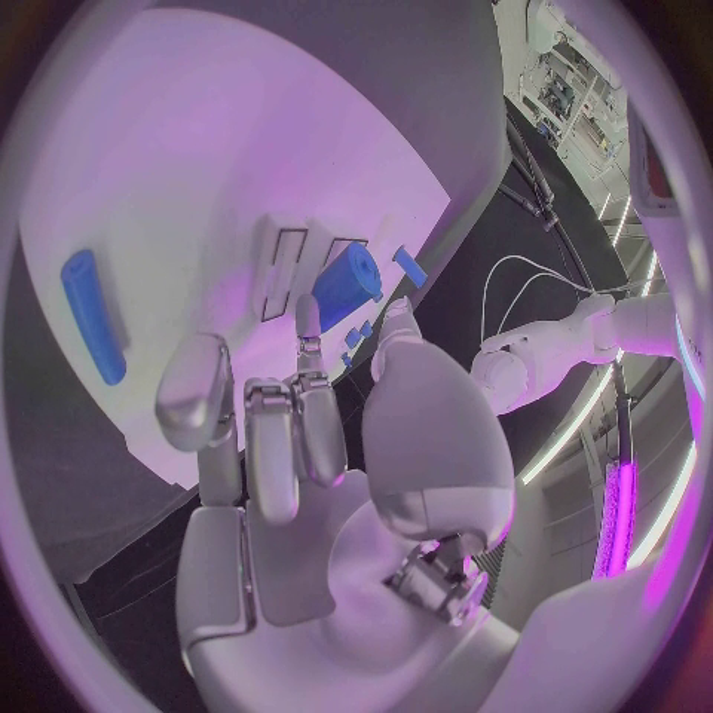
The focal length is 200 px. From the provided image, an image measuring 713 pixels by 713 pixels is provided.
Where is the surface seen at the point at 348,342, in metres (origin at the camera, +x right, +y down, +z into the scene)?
(-0.003, -0.016, 0.290)

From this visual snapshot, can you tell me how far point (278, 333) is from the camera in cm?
16.5

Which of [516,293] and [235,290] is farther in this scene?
[516,293]

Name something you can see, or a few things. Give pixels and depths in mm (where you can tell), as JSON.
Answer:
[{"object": "cylinder", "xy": [346, 278], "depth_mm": 114}, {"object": "longer blue rod", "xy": [94, 314]}]

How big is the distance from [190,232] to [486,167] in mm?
438

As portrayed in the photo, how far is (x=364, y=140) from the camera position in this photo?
90 millimetres

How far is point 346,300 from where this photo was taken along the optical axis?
0.12 m

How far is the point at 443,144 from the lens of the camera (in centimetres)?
13.8

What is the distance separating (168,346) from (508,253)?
789 mm

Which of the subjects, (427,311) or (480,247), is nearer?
(480,247)

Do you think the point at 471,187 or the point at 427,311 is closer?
the point at 471,187

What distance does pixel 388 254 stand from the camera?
8.31 inches

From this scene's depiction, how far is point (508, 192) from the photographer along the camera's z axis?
430mm

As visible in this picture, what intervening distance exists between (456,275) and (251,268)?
2.324ft

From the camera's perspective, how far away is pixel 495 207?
47.3 cm

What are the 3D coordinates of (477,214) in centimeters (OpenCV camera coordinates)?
(35.9, -32.1, 44.7)

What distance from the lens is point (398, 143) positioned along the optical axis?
107mm

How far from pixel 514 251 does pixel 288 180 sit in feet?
2.37
